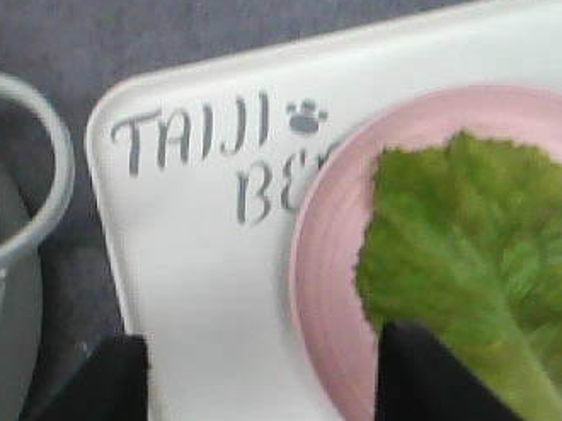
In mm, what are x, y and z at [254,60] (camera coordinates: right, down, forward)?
(-13, -74, 414)

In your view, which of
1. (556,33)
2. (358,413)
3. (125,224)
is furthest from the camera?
(556,33)

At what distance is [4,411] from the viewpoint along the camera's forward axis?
0.315m

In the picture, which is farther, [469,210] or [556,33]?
[556,33]

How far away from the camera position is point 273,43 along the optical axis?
426mm

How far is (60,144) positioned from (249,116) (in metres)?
0.150

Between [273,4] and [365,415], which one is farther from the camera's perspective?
[273,4]

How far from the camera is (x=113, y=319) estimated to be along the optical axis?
1.233 ft

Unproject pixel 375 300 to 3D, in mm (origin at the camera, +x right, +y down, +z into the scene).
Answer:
(42, 40, 380)

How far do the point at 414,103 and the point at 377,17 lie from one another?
0.215ft

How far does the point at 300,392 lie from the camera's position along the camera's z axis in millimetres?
368

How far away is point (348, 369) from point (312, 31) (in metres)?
0.172

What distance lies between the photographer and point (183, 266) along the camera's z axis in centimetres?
38.3

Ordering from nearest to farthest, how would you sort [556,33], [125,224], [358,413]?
[358,413]
[125,224]
[556,33]

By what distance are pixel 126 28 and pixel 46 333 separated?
15.8cm

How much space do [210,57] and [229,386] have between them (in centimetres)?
16.3

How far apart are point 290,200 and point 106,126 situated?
0.314ft

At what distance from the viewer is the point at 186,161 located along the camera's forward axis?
0.399 metres

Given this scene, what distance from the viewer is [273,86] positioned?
41.4cm

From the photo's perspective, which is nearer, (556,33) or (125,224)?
(125,224)

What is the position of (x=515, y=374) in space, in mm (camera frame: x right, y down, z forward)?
(96, 67, 352)

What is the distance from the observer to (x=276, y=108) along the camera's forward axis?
1.347ft

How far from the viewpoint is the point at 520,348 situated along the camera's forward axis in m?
0.354
